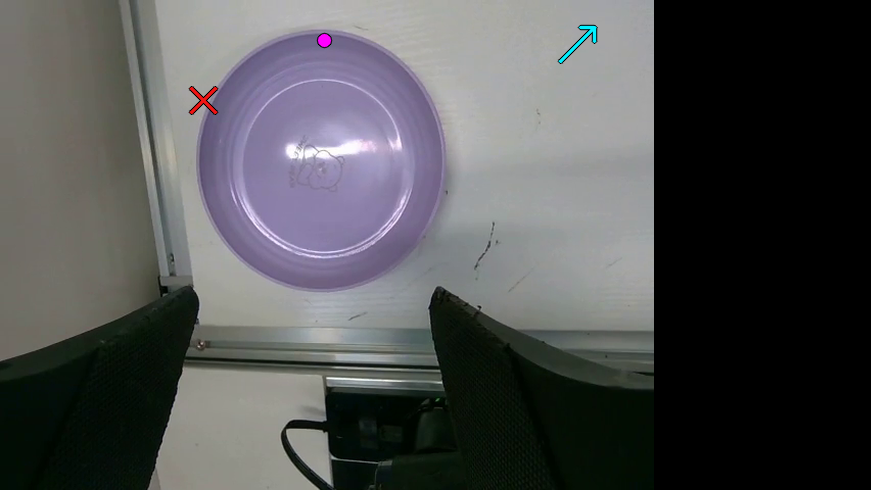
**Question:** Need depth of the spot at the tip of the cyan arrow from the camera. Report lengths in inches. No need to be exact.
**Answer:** 11

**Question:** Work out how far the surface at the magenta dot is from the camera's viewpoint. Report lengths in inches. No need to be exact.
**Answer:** 12

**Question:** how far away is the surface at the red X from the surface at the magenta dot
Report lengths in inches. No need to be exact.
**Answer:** 4

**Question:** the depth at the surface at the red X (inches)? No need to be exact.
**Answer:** 13

